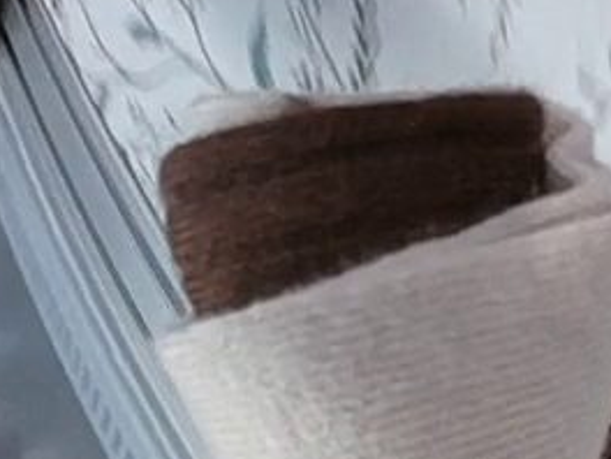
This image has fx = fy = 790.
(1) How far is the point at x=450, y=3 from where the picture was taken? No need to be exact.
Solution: 0.17 m
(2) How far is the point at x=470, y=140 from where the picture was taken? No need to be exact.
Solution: 0.07 m
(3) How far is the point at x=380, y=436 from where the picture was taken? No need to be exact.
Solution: 0.06 m
